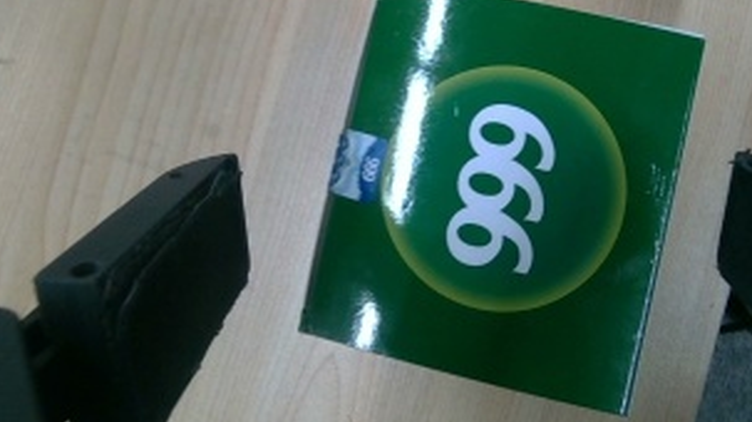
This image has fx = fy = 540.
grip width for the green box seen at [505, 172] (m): 0.073
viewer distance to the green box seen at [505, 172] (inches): 4.7
